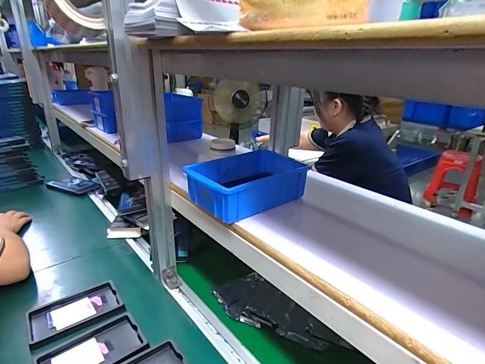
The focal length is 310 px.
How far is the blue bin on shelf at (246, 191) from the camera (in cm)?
57.0
